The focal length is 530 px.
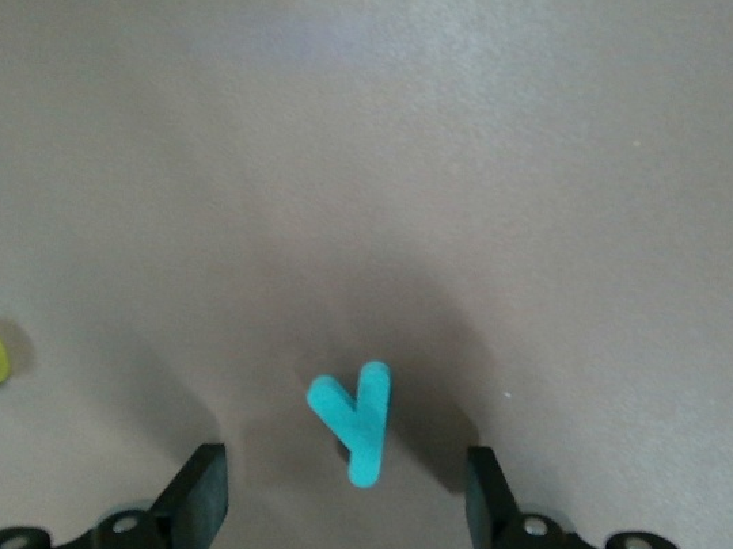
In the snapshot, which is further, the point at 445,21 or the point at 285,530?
the point at 285,530

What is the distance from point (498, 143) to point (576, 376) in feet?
0.228

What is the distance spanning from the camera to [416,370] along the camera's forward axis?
15.1cm

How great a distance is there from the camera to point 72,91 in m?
0.148

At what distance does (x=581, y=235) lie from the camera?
0.143m

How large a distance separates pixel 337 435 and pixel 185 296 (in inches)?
2.33

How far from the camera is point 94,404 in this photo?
0.159m

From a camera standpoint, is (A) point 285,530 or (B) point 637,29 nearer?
(B) point 637,29

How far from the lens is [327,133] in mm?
144

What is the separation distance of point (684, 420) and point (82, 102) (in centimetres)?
19.3

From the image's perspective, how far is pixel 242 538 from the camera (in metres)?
0.162

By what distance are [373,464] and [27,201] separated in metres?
0.124

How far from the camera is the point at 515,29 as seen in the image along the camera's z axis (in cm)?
13.7

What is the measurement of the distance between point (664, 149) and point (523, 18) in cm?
5.2

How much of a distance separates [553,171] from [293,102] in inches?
2.87

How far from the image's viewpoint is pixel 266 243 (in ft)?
0.490

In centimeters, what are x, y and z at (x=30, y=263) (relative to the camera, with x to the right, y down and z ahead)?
(-9.8, -0.3, 15.5)

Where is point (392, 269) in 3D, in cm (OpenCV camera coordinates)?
(0.8, -0.2, 14.8)

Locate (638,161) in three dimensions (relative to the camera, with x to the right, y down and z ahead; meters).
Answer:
(0.074, -0.030, 0.139)

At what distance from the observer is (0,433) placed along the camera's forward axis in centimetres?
16.3
